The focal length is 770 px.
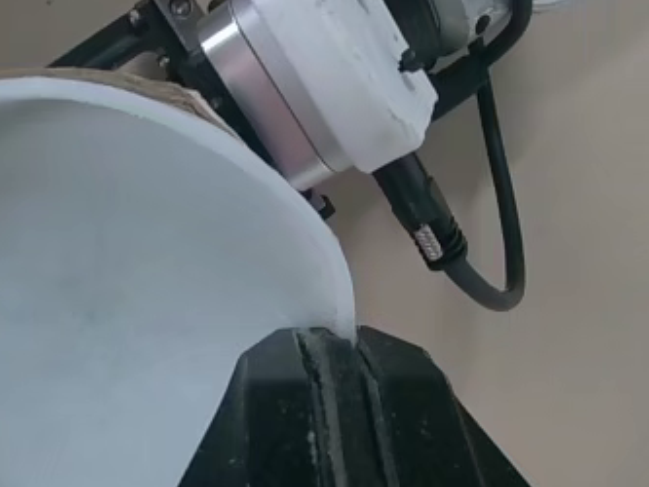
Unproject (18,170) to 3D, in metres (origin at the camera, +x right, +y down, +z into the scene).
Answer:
(-0.039, -0.009, 0.094)

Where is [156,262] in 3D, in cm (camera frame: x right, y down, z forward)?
(-2.3, 0.3, 10.4)

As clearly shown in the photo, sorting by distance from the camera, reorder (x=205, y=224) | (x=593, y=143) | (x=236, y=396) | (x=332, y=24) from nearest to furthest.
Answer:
(x=236, y=396) < (x=205, y=224) < (x=332, y=24) < (x=593, y=143)

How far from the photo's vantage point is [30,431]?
0.345 feet

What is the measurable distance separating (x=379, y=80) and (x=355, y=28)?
0.013 m

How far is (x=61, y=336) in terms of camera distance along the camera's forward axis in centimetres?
10.6

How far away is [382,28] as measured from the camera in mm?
178

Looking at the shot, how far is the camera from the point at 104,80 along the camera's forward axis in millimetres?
89

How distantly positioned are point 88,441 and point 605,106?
243 mm

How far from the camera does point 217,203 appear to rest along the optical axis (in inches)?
3.87

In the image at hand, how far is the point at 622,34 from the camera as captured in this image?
29.2 cm

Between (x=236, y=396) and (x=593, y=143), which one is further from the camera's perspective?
(x=593, y=143)

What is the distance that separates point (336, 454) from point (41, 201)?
2.16 inches

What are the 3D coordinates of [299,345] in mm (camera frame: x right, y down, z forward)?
(-3, 11, 83)

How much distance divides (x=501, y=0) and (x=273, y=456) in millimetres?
183

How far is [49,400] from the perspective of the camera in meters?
0.106

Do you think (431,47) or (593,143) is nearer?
(431,47)

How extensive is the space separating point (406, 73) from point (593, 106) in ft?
0.452

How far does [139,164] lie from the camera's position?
96 millimetres

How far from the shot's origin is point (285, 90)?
16.6 cm

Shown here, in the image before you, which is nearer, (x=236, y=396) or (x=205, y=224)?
(x=236, y=396)

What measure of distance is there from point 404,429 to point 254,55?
11.3 centimetres

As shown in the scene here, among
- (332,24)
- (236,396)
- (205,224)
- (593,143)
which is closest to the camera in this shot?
(236,396)
